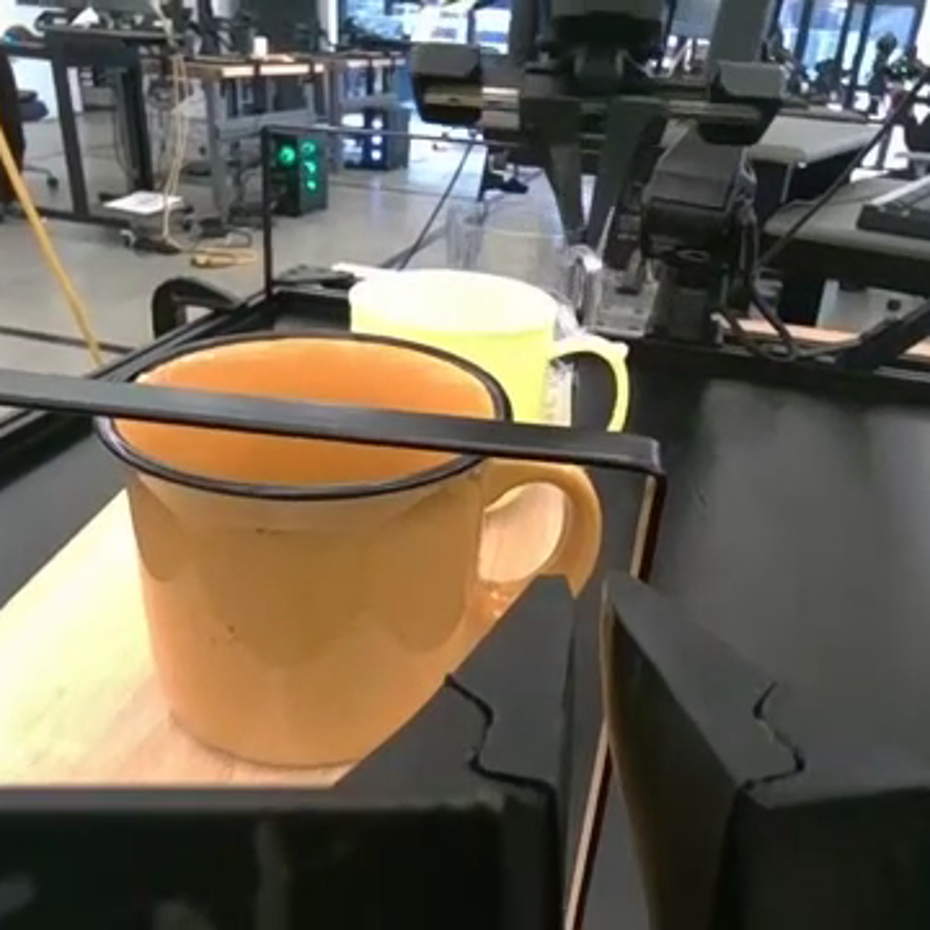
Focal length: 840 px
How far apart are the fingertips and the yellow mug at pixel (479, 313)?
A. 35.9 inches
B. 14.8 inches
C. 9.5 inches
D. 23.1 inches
C
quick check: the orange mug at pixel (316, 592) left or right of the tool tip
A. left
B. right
A
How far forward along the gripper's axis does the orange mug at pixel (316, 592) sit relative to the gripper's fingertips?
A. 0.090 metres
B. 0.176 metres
A
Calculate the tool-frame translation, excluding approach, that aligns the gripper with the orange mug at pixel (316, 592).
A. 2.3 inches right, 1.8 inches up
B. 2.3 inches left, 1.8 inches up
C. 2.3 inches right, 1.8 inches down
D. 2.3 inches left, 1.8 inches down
D
